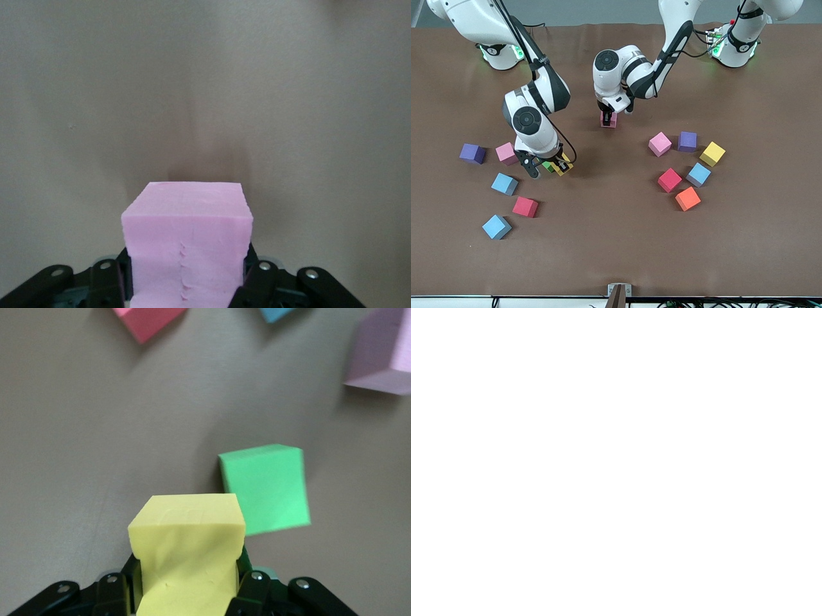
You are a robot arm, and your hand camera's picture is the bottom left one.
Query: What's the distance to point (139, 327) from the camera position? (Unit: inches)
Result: about 7.9 inches
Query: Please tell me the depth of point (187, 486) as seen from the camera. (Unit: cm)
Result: about 25.1 centimeters
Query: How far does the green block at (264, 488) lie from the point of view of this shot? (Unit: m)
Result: about 0.193 meters
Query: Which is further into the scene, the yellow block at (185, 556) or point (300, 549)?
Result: point (300, 549)
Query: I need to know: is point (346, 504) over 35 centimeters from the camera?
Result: no
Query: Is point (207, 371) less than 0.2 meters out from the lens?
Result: no
